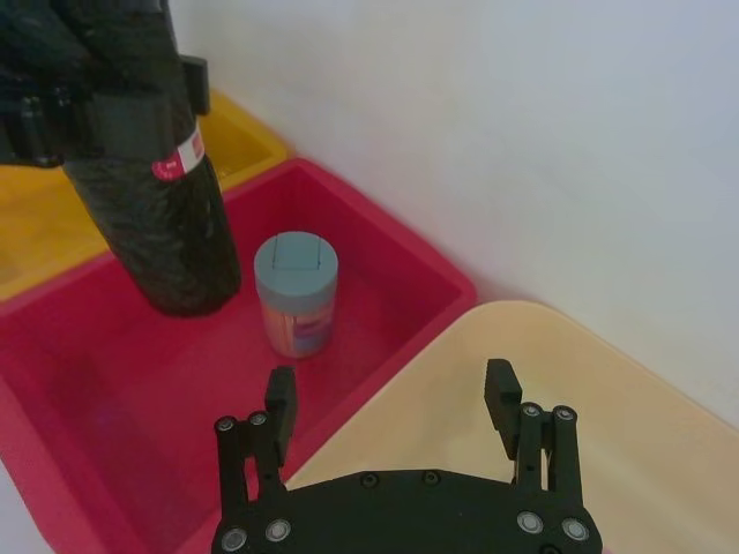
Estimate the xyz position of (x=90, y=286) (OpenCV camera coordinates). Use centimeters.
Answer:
(-16.7, 0.6, 26.7)

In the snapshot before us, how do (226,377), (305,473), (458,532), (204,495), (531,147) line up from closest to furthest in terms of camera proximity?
1. (458,532)
2. (305,473)
3. (531,147)
4. (204,495)
5. (226,377)

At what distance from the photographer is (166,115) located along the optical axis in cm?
13.0

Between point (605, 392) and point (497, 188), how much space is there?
136 mm

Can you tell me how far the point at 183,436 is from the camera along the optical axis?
0.276 metres

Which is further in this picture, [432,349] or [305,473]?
[432,349]

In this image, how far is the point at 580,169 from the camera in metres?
0.221

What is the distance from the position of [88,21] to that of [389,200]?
0.219m

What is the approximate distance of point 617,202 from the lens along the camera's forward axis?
0.216 metres

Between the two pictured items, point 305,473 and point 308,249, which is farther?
point 308,249

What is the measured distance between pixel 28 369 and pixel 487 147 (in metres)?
0.294

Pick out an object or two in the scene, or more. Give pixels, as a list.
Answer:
- red-and-white band (186, 156)

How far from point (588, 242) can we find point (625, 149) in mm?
54

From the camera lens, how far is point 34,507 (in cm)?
18.8

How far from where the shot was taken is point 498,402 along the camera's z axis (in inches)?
6.28

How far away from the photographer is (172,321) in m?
0.316

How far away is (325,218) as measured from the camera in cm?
34.1

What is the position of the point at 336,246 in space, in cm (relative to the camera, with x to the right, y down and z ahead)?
(-2.7, -2.3, 35.0)
